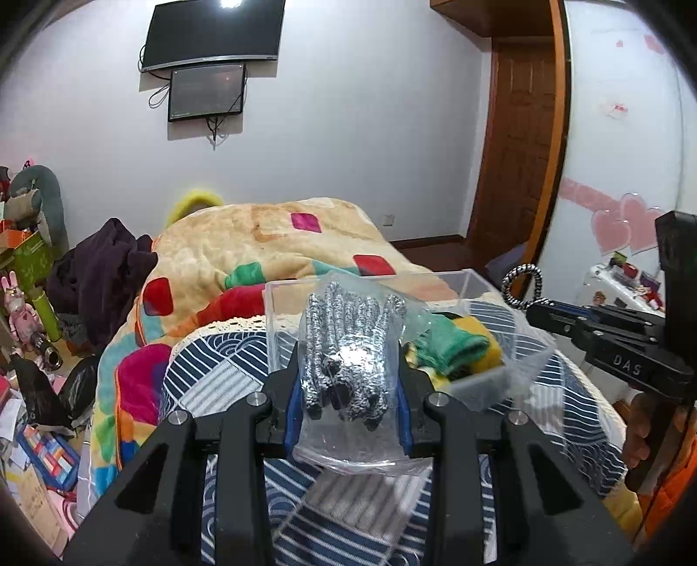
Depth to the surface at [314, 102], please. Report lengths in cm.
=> around 125.3 centimetres
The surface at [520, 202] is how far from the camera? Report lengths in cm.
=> around 166.5 centimetres
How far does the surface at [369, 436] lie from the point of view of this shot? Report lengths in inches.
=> around 3.7 inches
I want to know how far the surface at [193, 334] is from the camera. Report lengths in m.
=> around 0.289 metres
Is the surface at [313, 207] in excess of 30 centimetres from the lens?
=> yes
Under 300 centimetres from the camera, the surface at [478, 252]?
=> yes
